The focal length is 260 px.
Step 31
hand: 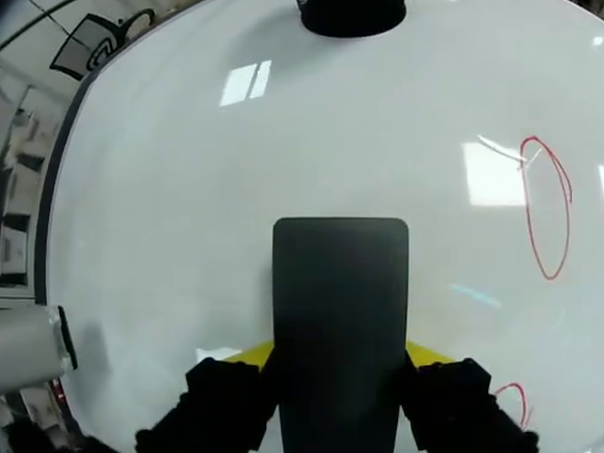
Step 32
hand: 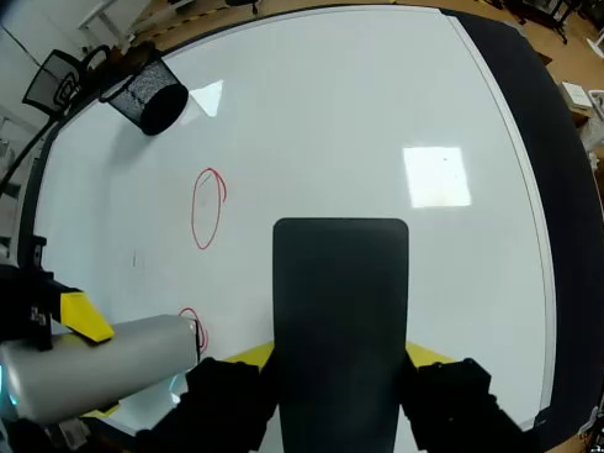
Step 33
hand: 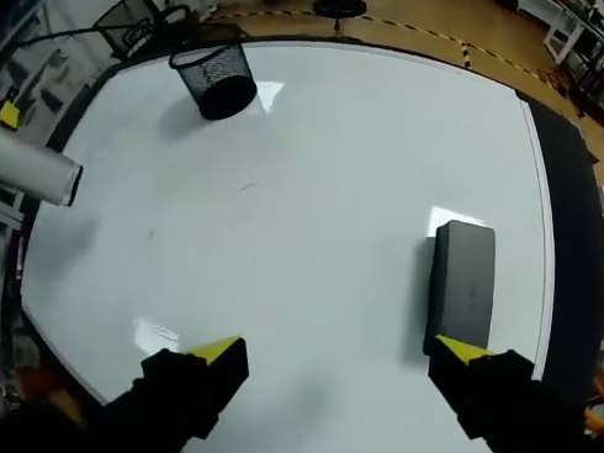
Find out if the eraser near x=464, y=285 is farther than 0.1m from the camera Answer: yes
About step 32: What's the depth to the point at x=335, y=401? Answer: 0.085m
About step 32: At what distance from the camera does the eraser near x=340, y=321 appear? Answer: 0.090m
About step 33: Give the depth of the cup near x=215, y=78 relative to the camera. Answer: 0.242m
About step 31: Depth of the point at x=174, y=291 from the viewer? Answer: 0.147m
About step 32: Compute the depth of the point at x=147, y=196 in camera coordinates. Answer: 0.270m
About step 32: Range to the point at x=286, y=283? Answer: 0.094m
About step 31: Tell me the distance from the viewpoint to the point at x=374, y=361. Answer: 0.081m
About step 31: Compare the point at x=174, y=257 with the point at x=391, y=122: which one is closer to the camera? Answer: the point at x=391, y=122
